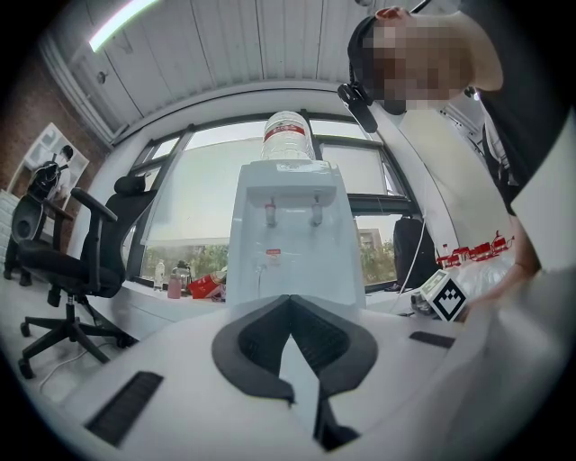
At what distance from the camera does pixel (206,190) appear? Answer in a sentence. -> The camera is 112.8 cm from pixel (206,190).
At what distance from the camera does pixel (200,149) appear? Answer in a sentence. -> The camera is 135.6 cm from pixel (200,149).
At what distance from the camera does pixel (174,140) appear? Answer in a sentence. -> The camera is 150.7 cm from pixel (174,140).
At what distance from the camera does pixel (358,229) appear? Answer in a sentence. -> The camera is 108.8 cm from pixel (358,229).
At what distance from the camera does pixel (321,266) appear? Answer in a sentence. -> The camera is 29.9 cm from pixel (321,266).
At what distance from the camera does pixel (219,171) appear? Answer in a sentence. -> The camera is 120.4 cm from pixel (219,171).
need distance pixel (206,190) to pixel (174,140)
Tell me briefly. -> Around 148.7 cm, point to point.
